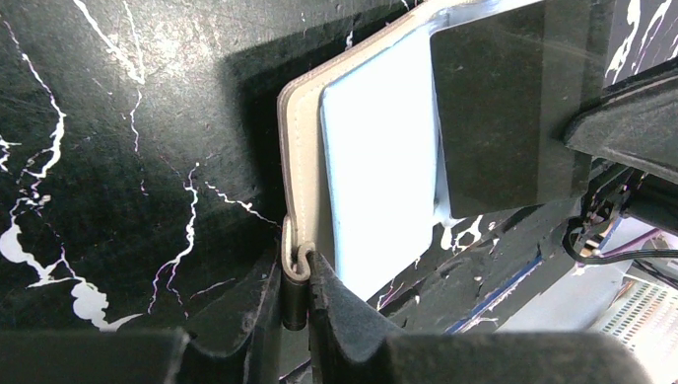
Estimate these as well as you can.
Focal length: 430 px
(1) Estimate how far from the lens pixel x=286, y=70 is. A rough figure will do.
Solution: 5 inches
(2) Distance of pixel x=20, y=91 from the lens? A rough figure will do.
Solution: 3 inches
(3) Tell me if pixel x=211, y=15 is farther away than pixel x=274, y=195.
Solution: No
